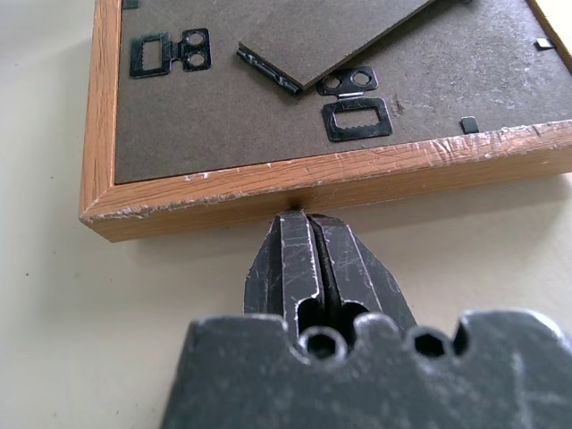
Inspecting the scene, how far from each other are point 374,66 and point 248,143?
0.170 ft

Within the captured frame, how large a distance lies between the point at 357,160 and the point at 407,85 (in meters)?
0.036

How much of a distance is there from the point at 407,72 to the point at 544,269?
0.080 meters

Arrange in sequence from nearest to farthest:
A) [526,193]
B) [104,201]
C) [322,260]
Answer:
[322,260]
[104,201]
[526,193]

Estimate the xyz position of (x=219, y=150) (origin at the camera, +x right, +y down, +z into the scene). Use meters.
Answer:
(-0.018, -0.019, 0.105)

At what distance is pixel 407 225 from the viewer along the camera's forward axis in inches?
4.61

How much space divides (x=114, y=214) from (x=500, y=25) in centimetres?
14.3

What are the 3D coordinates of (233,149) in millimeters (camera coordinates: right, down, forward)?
(-14, -19, 105)

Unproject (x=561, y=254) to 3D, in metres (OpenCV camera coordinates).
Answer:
(0.095, 0.014, 0.118)

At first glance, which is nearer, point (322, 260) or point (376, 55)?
point (322, 260)

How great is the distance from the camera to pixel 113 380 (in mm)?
104

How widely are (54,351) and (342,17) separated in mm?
147

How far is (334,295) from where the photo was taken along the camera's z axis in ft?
0.214

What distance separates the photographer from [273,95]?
11.5cm

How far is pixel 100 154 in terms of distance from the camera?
0.348ft

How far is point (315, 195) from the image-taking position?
10.4 centimetres

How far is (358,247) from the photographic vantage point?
0.077 metres

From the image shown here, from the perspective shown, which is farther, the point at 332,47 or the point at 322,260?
the point at 332,47

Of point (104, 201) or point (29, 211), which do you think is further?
point (29, 211)

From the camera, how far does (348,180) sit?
99 mm

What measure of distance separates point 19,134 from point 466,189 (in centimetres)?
17.6

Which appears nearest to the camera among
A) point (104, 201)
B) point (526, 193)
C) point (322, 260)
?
point (322, 260)

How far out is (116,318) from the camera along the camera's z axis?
0.112 meters
